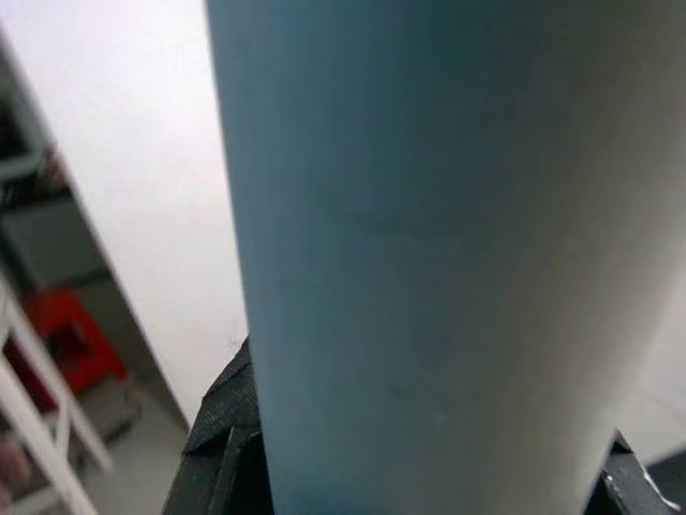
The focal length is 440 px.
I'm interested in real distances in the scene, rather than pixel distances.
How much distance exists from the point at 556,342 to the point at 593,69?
3.5 cm

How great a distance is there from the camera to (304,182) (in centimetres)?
5.0

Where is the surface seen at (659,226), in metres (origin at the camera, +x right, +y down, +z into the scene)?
(0.039, -0.003, 0.053)

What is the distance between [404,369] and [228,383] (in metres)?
0.043

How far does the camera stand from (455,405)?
0.201 feet

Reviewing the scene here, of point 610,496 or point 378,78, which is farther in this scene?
point 610,496

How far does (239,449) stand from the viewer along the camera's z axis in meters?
0.067

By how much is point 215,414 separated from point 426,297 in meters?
0.045

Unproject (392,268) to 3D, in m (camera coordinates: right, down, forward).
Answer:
(0.006, 0.002, 0.054)

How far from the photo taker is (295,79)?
49 mm

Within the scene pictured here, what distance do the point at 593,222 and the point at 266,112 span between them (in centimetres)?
4.2

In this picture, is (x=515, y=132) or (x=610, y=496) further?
(x=610, y=496)

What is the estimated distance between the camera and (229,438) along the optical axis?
6.9 cm

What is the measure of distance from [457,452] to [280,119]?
5.3 centimetres

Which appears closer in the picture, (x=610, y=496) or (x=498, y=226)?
(x=498, y=226)

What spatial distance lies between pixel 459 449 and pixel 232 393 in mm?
42

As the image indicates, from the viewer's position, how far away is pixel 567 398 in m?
0.062

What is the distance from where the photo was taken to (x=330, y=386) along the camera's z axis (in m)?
0.063

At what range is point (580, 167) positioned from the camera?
0.052 meters

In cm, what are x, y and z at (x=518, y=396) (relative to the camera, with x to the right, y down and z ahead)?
(2.5, 2.0, 6.0)

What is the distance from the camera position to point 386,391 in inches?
2.41
